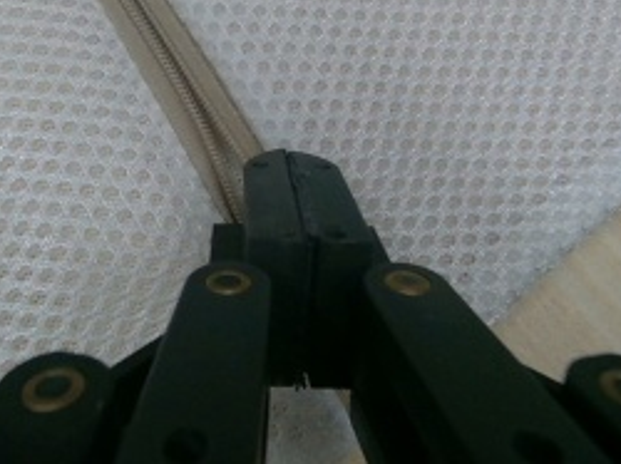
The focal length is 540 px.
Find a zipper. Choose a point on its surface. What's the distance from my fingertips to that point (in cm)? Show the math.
Where the fingertips would meet: pixel (282, 197), depth ≈ 11.2 cm
Zipper: pixel (137, 6), depth ≈ 12.1 cm
Ahead = object depth − fingertip depth = 12.1 − 11.2 = 0.9 cm
Right of the fingertips ≈ -3.2 cm
Down from the fingertips ≈ -4.2 cm
Distance = √(ahead² + right² + down²) = √(0.9² + (-3.2)² + (-4.2)²) = 5.4 cm
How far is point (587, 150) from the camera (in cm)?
11.4
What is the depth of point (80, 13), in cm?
12.1
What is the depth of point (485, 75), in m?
0.118
